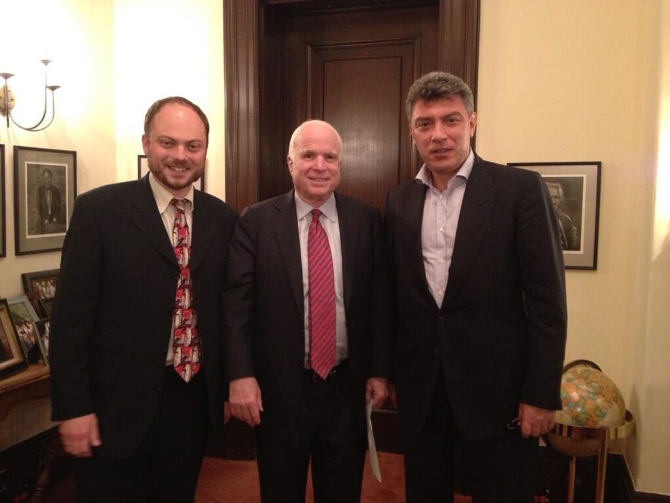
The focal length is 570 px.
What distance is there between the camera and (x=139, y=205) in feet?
5.43

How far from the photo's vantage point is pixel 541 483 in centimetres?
266

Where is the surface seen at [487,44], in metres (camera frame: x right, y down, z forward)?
(0.71, -0.96, 2.65)

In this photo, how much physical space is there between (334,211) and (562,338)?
792 millimetres

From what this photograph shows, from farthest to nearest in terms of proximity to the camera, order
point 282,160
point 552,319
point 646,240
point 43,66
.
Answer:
point 282,160 → point 43,66 → point 646,240 → point 552,319

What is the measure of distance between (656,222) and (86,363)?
2.07 metres

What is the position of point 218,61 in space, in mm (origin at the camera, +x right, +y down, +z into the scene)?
(-620, -1009, 3023)

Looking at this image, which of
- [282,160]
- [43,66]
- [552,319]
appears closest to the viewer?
[552,319]

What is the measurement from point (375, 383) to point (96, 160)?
2096mm

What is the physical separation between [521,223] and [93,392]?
1.30m

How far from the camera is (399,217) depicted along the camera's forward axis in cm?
178

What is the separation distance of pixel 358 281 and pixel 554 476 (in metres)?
1.59

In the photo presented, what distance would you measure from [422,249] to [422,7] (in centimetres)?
179

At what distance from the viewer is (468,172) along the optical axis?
67.1 inches

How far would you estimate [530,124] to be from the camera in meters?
2.61

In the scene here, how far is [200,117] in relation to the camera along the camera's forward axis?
173 centimetres

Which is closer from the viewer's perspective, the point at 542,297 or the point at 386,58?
the point at 542,297

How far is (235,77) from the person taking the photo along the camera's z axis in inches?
116

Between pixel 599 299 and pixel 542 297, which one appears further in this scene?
pixel 599 299

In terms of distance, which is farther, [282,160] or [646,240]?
[282,160]

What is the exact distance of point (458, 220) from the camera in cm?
166

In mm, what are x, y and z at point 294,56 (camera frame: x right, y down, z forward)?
(-228, -1090, 3186)

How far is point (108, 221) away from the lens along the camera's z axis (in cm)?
161
